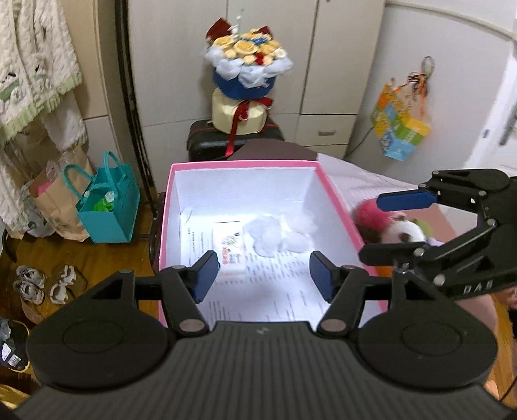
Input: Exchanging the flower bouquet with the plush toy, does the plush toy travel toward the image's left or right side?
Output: left
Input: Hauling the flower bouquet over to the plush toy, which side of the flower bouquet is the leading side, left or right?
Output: right
